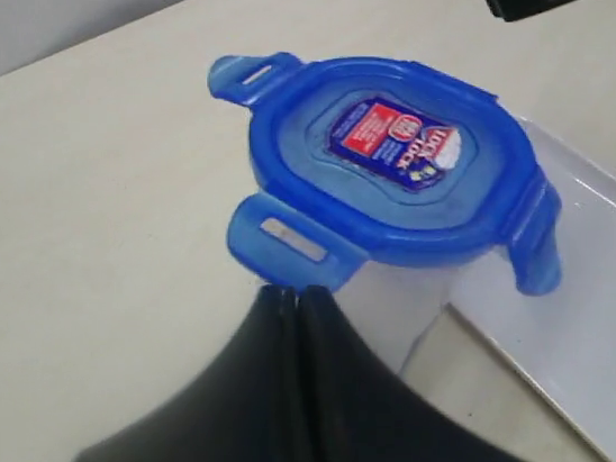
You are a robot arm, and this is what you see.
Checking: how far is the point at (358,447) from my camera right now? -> 6.2 cm from the camera.
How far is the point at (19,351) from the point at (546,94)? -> Straight line: 43.9 cm.
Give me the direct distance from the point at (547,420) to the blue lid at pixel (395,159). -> Approximately 20.8 cm.
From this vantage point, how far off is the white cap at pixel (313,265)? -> The camera can't see the white cap from here.
